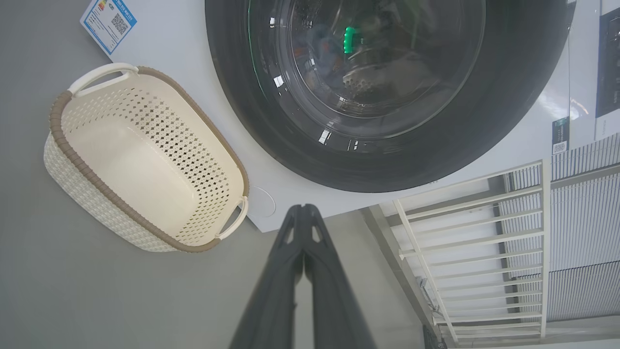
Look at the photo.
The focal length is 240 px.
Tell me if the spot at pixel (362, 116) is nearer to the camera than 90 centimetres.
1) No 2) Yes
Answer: 2
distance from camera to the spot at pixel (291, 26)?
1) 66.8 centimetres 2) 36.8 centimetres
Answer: 2
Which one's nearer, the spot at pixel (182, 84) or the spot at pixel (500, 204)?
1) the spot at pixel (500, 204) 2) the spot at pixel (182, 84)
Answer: 2
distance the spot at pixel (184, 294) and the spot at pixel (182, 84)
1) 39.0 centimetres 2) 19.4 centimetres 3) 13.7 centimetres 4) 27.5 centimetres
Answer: 1
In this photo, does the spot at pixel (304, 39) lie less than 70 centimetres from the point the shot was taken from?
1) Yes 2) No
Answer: 1
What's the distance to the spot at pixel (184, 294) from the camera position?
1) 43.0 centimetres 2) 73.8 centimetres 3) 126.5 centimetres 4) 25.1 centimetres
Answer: 1
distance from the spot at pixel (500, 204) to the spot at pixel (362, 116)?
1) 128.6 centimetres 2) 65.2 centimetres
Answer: 1
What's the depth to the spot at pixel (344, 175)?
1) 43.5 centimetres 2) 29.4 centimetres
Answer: 1
